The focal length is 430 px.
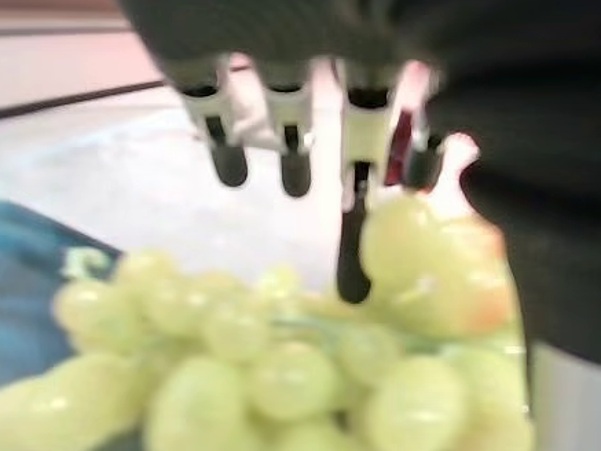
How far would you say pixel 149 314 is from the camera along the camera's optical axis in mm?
154

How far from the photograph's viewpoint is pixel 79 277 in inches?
9.23

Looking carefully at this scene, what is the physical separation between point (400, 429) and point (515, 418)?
0.111 feet

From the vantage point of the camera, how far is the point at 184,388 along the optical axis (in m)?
0.12

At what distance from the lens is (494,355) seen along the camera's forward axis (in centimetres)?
12.7

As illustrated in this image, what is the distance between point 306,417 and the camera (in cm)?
12.5

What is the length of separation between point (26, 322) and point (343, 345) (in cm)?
16.5

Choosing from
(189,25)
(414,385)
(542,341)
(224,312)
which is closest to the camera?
(542,341)

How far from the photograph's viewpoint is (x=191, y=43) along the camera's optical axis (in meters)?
0.09

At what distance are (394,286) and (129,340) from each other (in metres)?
0.10

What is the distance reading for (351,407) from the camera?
12.6cm

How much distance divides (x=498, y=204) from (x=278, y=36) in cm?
5.2

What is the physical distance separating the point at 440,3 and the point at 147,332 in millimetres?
143

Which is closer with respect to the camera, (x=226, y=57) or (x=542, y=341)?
(x=542, y=341)

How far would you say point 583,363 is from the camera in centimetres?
6.0

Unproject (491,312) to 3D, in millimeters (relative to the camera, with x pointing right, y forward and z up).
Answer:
(60, 129, -27)

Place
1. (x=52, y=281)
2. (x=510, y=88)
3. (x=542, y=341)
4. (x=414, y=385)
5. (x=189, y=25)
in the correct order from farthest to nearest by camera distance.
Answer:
(x=52, y=281)
(x=414, y=385)
(x=189, y=25)
(x=542, y=341)
(x=510, y=88)

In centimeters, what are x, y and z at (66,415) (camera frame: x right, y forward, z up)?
(-7.0, 12.8, -5.7)

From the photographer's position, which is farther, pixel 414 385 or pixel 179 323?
pixel 179 323

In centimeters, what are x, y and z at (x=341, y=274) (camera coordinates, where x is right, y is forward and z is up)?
(1.4, 14.2, -1.7)

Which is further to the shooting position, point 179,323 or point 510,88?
point 179,323

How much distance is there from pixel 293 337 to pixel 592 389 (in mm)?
92

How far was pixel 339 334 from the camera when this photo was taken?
13.7 cm
